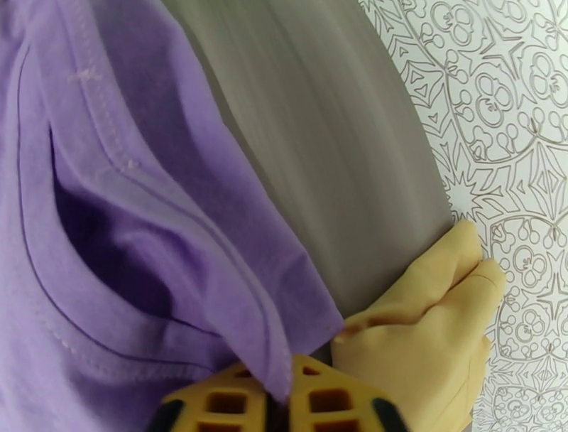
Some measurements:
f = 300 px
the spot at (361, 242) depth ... 18.5 centimetres.
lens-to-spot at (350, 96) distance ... 19.6 centimetres.
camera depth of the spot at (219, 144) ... 13.0 centimetres.
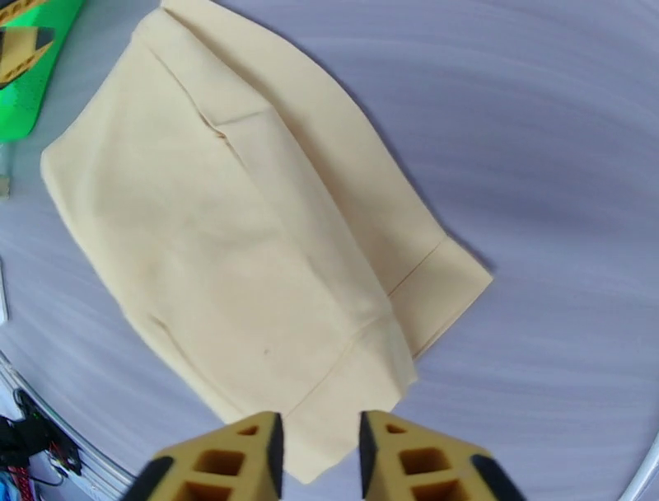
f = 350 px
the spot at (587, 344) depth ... 18.1 centimetres.
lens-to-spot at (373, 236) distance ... 21.9 centimetres.
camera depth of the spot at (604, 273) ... 17.8 centimetres.
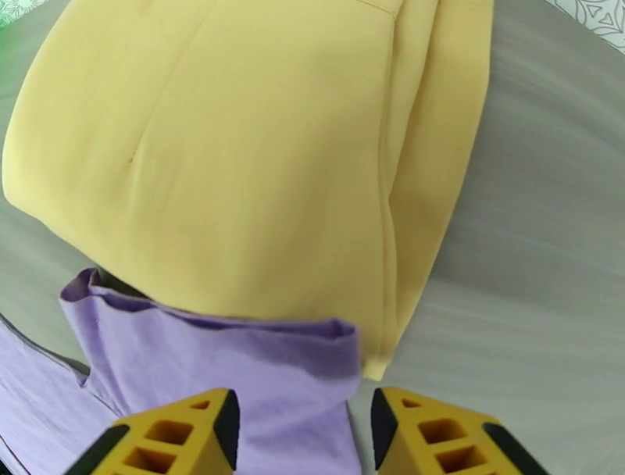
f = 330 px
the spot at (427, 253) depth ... 13.0 centimetres.
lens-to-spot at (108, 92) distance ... 10.3 centimetres.
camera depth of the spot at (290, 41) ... 10.1 centimetres.
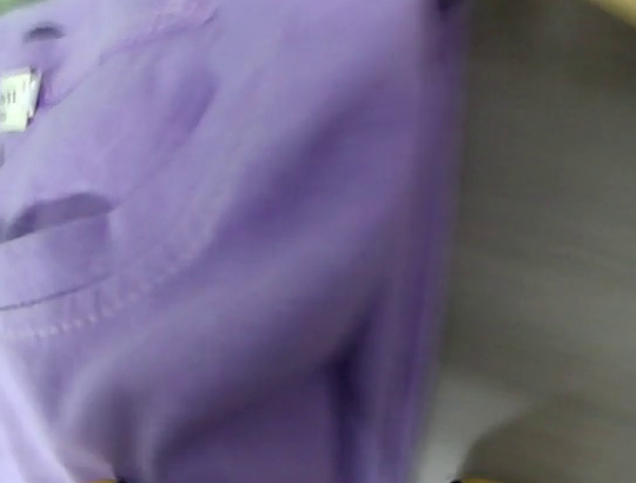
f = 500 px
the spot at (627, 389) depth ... 7.6 centimetres.
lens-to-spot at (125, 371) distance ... 8.6 centimetres.
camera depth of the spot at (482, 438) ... 8.9 centimetres.
